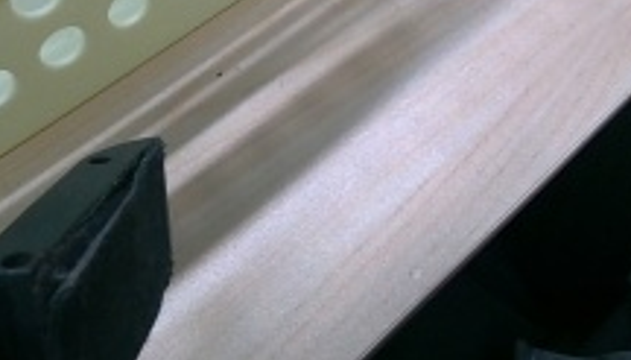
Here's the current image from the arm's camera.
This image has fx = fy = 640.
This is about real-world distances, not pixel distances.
how far between the spot at pixel column 173, row 139 and the spot at pixel column 203, row 112 0.9 centimeters.
I need to know which is nearer the camera, the spot at pixel column 203, row 112 or the spot at pixel column 115, row 259. The spot at pixel column 115, row 259.
Please tell me the depth of the spot at pixel column 205, row 36 as seen from the camera. 15.1 centimeters.
is the spot at pixel column 349, row 60 behind the spot at pixel column 606, row 191 depth-wise
True or false? False.
Please determine how far apart the spot at pixel column 115, row 259 and the spot at pixel column 606, row 191 are. 25.2 centimeters.
Where along the depth axis is the spot at pixel column 173, row 139, counting from the camera? 14.0 centimeters.
The spot at pixel column 205, row 36 from the spot at pixel column 349, row 60, distance? 3.5 centimeters.
